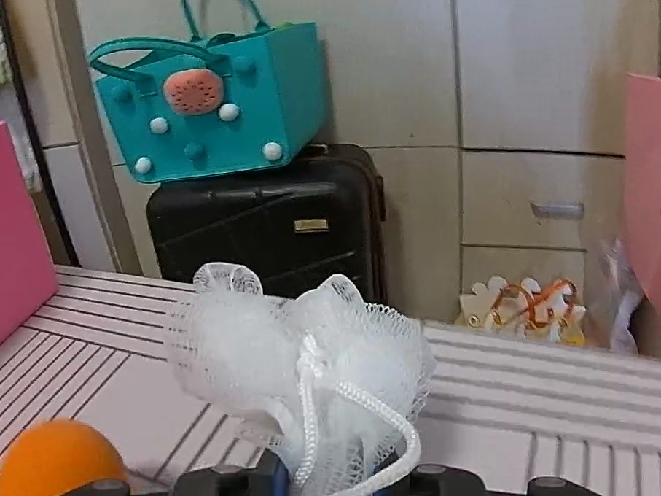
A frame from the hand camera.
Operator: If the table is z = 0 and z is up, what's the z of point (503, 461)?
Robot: Approx. 0.000m
